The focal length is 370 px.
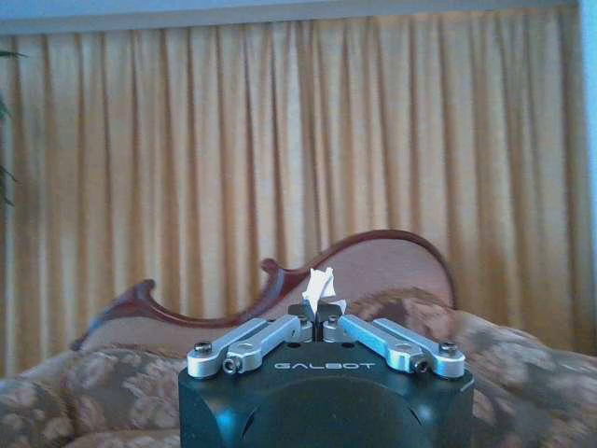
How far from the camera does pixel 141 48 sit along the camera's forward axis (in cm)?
217.9

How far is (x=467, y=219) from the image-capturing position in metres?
2.11

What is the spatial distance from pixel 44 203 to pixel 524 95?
2.94 m

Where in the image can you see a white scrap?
(319, 283)

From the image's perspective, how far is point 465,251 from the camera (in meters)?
2.10

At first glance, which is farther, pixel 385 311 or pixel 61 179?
pixel 61 179

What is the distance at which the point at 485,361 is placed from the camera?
1.06 metres

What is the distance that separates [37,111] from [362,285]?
2.17m

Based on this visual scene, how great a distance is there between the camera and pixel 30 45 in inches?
86.36

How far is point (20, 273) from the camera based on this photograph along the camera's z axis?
2155 mm

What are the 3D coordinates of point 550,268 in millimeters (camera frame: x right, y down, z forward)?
(1487, 244, 2090)

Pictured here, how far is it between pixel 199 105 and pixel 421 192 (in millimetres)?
1412

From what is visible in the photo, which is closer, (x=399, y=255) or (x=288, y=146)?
(x=399, y=255)

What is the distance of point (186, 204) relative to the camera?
7.058ft

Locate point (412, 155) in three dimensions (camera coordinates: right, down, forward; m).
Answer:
(0.698, -0.418, 2.140)

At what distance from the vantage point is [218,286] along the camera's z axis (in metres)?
2.13

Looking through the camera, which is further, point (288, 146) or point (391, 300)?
point (288, 146)

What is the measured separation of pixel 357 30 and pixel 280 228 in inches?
50.29
